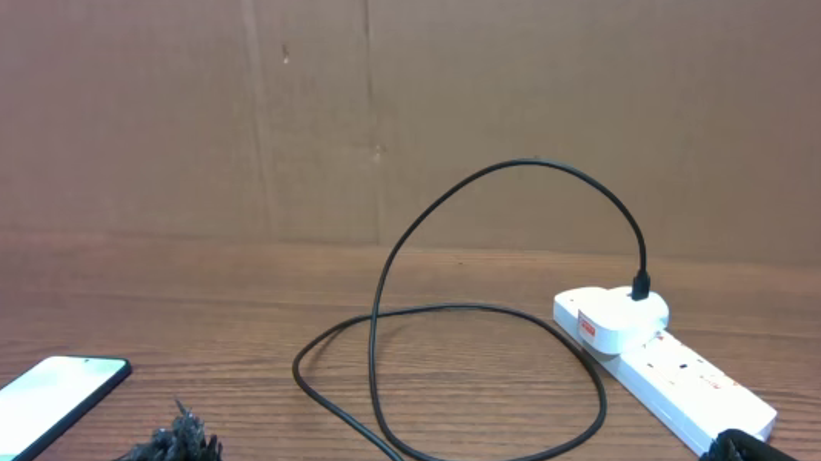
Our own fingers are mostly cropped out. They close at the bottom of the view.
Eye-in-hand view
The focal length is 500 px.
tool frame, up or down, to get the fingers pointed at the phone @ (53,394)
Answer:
Down.
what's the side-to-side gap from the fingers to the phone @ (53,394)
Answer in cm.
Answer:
31.1 centimeters to the left.
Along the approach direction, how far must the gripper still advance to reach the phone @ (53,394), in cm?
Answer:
22.1 centimeters.
